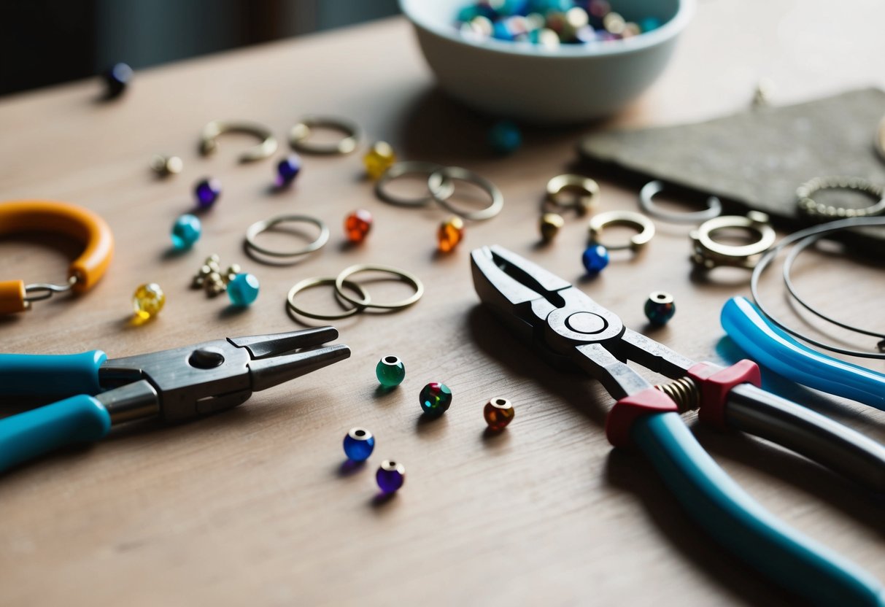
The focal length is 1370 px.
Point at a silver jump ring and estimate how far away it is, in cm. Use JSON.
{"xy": [286, 219], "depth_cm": 35.1}
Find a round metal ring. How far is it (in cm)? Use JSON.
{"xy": [384, 270], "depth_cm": 33.0}
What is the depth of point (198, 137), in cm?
39.0
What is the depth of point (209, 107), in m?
0.41
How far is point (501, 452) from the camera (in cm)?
27.9
